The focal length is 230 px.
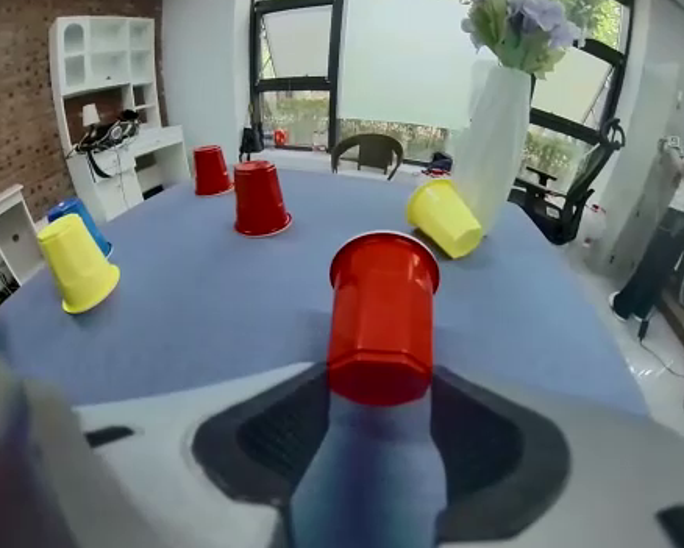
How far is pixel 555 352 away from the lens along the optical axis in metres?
0.143

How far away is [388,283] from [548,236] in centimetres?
164.1

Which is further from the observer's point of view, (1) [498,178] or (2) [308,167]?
(2) [308,167]

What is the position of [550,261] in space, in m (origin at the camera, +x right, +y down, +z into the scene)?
(0.273, -0.012, 0.238)

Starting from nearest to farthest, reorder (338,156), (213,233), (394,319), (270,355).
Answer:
(394,319)
(270,355)
(213,233)
(338,156)

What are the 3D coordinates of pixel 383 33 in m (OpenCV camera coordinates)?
(0.274, -2.063, 1.418)

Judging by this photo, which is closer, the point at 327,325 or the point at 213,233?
the point at 327,325

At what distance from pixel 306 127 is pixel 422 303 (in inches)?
103.43

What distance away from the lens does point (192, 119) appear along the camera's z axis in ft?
6.889

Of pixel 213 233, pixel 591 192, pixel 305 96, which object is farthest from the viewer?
pixel 305 96

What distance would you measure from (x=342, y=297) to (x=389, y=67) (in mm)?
2369

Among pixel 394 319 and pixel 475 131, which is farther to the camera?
pixel 475 131

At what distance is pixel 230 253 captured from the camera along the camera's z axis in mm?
254

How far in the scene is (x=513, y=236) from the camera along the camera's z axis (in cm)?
28.8

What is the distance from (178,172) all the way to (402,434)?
3019 millimetres

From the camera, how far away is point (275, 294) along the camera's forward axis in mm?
207

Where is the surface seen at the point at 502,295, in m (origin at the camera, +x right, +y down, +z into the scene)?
(0.154, 0.024, 0.197)

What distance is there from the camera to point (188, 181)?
1.491 ft

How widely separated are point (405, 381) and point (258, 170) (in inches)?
9.88

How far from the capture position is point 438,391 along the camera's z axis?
0.086 metres

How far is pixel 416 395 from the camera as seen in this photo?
0.099m

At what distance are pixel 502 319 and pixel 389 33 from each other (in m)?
2.441

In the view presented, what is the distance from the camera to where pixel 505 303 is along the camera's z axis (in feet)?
0.622
